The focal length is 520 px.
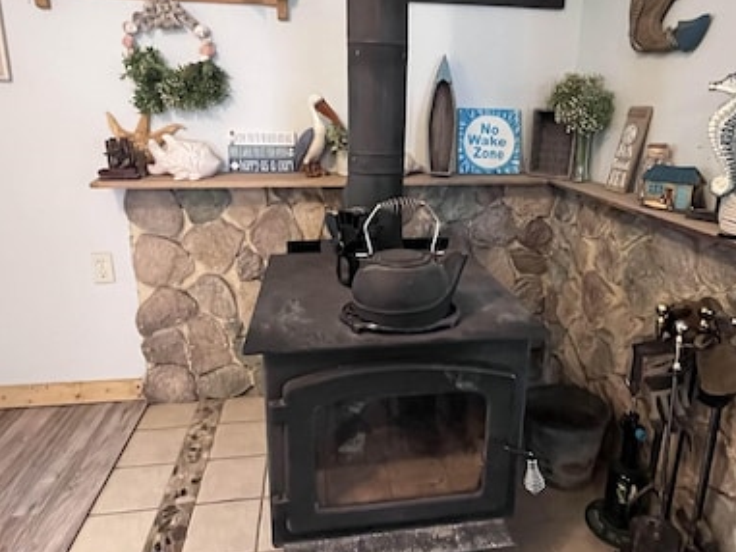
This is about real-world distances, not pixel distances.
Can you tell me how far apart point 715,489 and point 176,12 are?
87.6 inches

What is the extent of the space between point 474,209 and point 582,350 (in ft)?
2.29

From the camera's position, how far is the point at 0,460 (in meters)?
1.90

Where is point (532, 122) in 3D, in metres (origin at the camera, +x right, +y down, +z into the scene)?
(0.68, -0.64, 2.04)

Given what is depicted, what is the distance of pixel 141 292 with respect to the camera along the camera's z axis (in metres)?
2.10

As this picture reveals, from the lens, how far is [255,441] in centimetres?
199

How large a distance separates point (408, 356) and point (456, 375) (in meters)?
0.12

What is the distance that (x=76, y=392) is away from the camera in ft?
7.23

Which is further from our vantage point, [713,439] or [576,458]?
[576,458]

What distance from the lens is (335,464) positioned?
128cm

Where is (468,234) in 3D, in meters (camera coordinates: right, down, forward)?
(0.42, -0.18, 2.11)

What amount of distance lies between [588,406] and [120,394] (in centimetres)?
183

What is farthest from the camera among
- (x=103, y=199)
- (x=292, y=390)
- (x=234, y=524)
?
(x=103, y=199)

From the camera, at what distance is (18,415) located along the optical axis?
7.05ft

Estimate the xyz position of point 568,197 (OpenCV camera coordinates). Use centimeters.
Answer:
(82, -32, 201)

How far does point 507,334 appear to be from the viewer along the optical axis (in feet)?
3.74

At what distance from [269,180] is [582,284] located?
125cm

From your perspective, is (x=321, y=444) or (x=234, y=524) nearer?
(x=321, y=444)

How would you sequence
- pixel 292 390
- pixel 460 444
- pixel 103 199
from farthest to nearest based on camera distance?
pixel 103 199, pixel 460 444, pixel 292 390

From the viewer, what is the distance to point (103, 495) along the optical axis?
5.72 feet

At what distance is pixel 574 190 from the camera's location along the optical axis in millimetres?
1793

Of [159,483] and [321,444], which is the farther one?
[159,483]

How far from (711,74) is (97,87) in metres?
1.99
